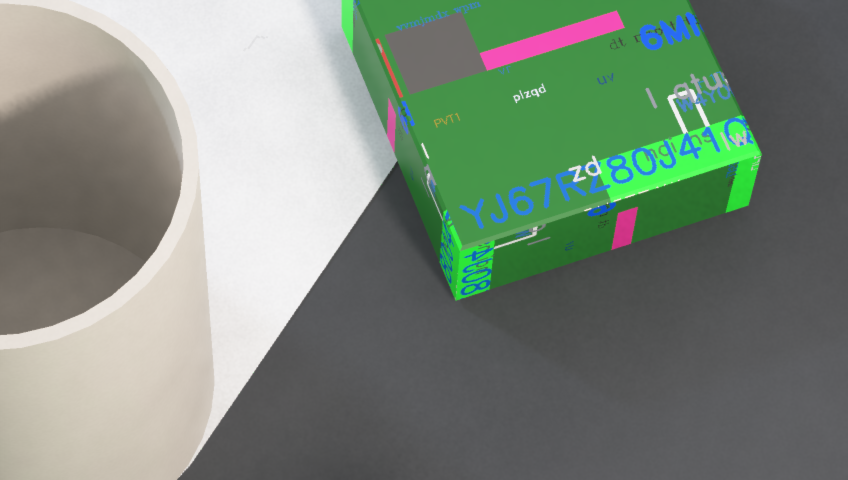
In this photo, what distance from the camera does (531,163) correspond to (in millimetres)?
720

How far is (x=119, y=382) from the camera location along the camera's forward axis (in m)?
0.644

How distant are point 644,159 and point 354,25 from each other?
0.078 meters

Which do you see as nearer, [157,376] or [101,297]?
[157,376]

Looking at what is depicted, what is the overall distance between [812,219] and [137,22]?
0.545ft

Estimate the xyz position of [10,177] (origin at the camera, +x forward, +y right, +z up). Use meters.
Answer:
(0.711, -0.092, 0.014)

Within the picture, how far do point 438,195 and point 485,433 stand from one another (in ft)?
0.178

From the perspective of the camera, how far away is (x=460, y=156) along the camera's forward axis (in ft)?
2.362

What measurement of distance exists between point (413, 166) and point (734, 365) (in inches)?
3.38

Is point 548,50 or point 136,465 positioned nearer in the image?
point 136,465

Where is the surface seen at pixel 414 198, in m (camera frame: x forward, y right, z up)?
(0.742, -0.002, 0.010)

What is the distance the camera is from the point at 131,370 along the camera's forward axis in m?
0.643

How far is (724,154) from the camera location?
0.722 meters

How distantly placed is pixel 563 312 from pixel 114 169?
110 millimetres

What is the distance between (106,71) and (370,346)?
0.105 metres

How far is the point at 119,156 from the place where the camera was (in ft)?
2.267

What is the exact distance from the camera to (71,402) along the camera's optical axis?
25.19 inches

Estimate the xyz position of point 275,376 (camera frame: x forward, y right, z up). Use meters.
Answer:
(0.724, -0.033, -0.031)

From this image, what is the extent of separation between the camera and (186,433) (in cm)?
69.9

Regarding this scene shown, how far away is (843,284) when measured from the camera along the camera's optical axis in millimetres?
739
